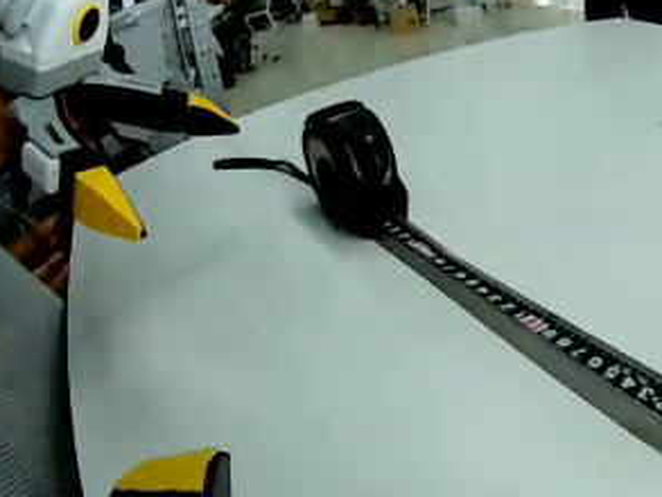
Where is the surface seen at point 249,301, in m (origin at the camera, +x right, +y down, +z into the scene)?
(-0.056, 0.035, 0.320)

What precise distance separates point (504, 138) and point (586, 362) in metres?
0.280

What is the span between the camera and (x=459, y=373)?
0.225 metres

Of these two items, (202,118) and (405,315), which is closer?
(405,315)

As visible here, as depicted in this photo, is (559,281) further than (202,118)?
No

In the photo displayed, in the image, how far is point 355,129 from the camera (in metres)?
0.319

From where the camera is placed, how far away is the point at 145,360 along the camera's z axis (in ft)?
0.983

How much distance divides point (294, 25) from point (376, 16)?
1.245 m

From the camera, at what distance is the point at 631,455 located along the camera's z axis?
15.9 cm

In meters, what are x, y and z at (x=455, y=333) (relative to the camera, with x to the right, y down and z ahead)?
(0.065, 0.046, 0.248)

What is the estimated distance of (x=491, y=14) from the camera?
4210 mm

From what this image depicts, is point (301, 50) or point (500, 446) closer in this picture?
point (500, 446)

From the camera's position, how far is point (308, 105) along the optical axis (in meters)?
0.648

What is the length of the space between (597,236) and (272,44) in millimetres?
5181

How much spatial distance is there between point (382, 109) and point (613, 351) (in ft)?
1.400

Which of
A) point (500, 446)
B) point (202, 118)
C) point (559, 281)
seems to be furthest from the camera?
point (202, 118)

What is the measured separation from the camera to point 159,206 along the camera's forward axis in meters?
0.492

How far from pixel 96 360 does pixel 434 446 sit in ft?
0.810

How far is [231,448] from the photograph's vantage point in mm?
225

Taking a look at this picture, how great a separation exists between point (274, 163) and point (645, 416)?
1.357 feet

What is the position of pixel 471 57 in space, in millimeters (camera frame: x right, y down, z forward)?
(206, -300, 681)

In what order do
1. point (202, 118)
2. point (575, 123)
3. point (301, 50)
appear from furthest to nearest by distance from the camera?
point (301, 50)
point (575, 123)
point (202, 118)

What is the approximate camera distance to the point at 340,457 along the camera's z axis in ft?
0.676
